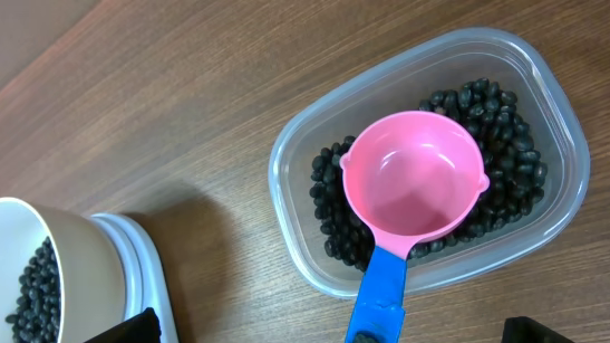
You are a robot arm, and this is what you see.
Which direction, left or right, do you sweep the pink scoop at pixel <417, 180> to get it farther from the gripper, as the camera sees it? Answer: right
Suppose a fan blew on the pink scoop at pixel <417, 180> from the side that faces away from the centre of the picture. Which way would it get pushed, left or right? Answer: left
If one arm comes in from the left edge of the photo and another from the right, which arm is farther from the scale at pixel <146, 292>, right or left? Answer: right
